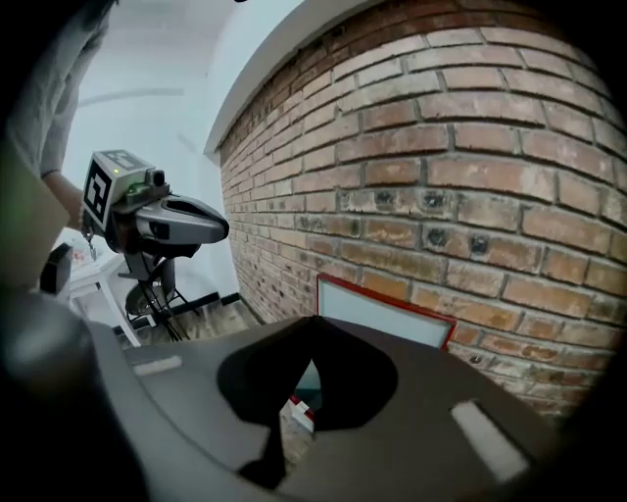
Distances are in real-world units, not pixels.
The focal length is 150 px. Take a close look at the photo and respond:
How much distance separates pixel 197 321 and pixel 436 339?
1.688m

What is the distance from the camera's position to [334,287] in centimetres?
43.2

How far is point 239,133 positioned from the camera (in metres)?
0.698

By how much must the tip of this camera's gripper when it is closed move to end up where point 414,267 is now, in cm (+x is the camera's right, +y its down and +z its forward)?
(21.0, -1.1, 15.4)

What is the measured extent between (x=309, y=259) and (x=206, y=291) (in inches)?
57.00

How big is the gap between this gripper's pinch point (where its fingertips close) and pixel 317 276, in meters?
0.368

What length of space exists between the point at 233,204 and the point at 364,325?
41.29 inches

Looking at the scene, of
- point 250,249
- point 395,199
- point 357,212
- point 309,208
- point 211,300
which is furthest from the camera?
point 211,300

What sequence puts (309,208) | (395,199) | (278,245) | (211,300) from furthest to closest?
(211,300), (278,245), (309,208), (395,199)

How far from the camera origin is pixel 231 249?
1.254 meters

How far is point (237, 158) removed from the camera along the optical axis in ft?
2.531

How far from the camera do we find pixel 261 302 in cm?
98.5

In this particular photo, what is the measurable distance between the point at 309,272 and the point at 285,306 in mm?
320

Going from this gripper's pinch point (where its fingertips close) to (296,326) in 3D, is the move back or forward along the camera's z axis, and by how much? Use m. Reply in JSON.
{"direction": "back", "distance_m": 0.020}

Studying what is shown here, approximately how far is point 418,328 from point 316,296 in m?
0.323

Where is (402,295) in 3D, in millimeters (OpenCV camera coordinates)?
(195, 109, 288)

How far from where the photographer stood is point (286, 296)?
0.671 metres

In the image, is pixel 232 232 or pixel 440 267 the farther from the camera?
pixel 232 232

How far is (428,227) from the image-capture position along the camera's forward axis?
22.9 cm

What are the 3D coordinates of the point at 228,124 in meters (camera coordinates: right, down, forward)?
(-0.508, -0.733, 0.666)

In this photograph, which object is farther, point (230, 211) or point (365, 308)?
point (230, 211)

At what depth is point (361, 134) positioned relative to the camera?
0.886 ft

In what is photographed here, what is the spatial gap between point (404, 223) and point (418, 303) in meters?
0.173

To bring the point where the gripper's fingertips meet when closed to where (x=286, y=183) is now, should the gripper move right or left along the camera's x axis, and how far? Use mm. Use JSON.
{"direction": "left", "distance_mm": 85}

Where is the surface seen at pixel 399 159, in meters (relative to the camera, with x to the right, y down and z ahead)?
(0.163, -0.164, 0.234)

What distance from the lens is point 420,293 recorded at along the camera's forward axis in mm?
258

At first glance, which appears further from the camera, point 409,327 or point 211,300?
point 211,300
